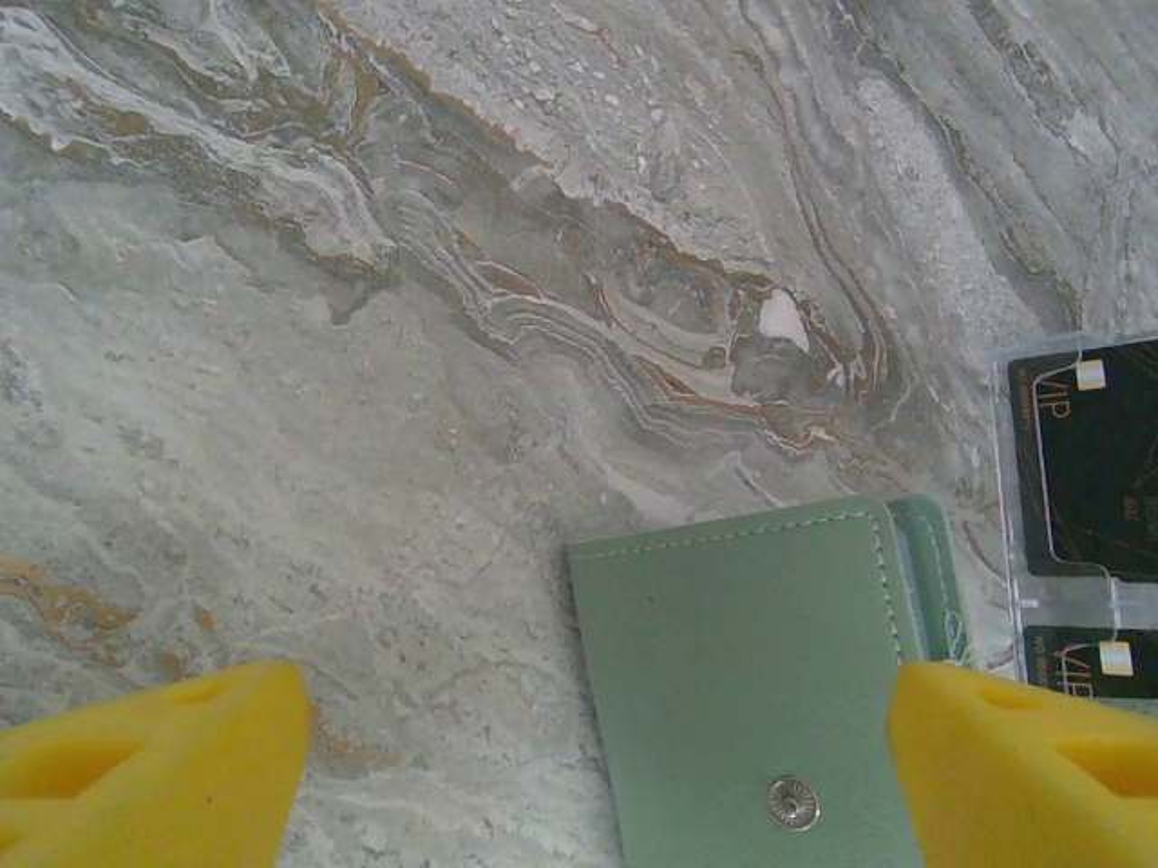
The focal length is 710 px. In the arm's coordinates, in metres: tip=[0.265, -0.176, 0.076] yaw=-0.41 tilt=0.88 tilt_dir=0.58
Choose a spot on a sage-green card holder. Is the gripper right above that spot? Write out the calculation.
Sage-green card holder: pixel (746, 641)
Where the gripper would land: (428, 672)
Error right in the picture ~ 0.047 m
Error up in the picture ~ 0.006 m
Picture right, in the arm's axes = (cos(yaw), sin(yaw)) = (cos(-0.41), sin(-0.41)) = (0.917, -0.399)
Picture up, in the arm's axes = (-sin(yaw), cos(yaw)) = (0.399, 0.917)
Move = error right * picture right + error up * picture up = 0.047 * (0.917, -0.399) + 0.006 * (0.399, 0.917) = (0.045, -0.013) m
Goal = tip + move = (0.265, -0.176) + (0.045, -0.013) = (0.310, -0.189) m
Length of the move = sqrt(0.045**2 + (-0.013)**2) = 0.047 m
Lined up (within 0.02 m)? 0.047 >= 0.02, so no
